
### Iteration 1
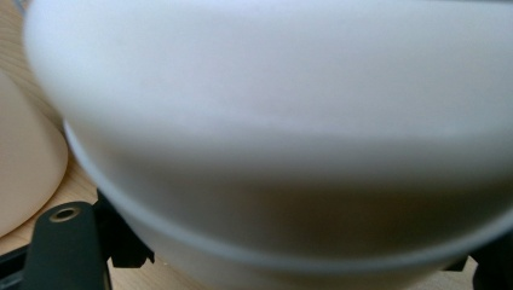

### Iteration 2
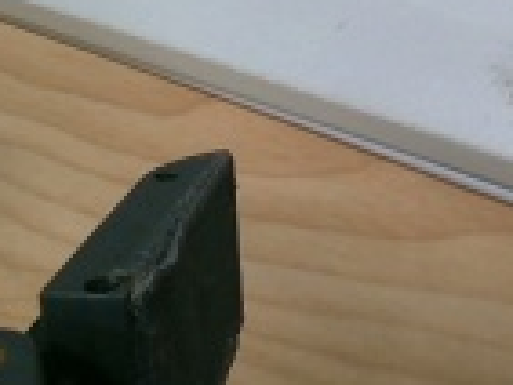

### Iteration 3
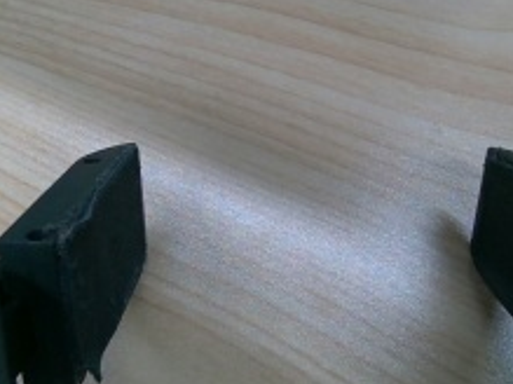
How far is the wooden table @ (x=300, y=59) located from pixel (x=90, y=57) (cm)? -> 5.3 centimeters
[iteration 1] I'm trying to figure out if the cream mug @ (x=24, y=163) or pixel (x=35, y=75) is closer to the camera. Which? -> the cream mug @ (x=24, y=163)
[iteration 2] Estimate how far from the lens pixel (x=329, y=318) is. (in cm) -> 16.4 centimeters
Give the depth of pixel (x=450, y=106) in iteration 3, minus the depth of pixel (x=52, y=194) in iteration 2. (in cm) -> -8.6 centimeters
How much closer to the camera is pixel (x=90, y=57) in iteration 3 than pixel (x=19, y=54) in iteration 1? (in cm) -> 10.5 centimeters
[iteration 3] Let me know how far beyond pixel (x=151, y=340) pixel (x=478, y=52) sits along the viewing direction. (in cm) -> 2.8 centimeters
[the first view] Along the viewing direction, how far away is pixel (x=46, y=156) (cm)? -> 13.8 centimeters
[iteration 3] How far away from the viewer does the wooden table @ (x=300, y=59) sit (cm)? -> 12.6 centimeters
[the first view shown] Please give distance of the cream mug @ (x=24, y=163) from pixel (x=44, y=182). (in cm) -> 1.3 centimeters
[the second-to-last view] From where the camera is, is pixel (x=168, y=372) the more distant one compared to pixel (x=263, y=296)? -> no
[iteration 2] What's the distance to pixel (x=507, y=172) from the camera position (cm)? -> 16.2 centimeters
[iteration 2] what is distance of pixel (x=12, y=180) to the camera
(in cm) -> 21.2 centimeters
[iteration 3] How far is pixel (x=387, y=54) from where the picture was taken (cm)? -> 12.7 centimeters
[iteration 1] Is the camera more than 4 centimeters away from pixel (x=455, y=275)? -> yes
